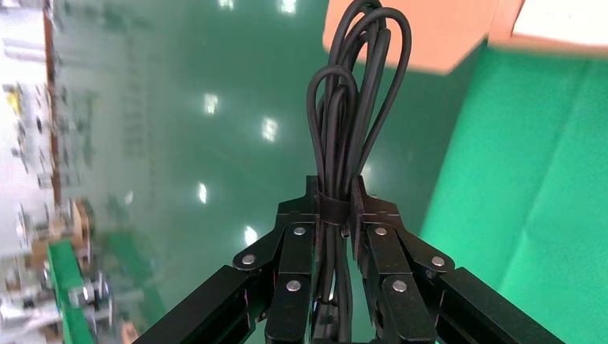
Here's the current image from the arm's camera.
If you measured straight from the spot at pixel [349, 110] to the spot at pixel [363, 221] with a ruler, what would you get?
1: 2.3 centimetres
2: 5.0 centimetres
2: 5.0 centimetres
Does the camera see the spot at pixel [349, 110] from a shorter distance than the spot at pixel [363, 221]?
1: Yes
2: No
2: No
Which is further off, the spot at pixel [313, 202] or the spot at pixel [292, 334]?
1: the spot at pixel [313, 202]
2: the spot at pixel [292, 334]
1: the spot at pixel [313, 202]
